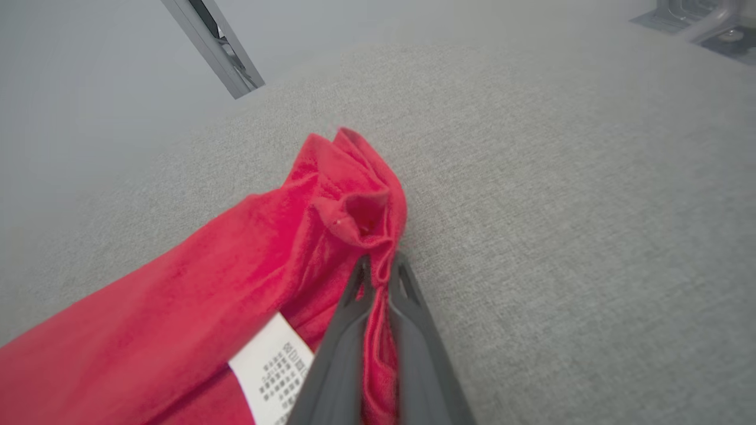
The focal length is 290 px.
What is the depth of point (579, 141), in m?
0.138
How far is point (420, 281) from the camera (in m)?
0.119
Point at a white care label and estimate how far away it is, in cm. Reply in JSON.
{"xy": [274, 366], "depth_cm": 9.6}
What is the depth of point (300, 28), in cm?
53.3
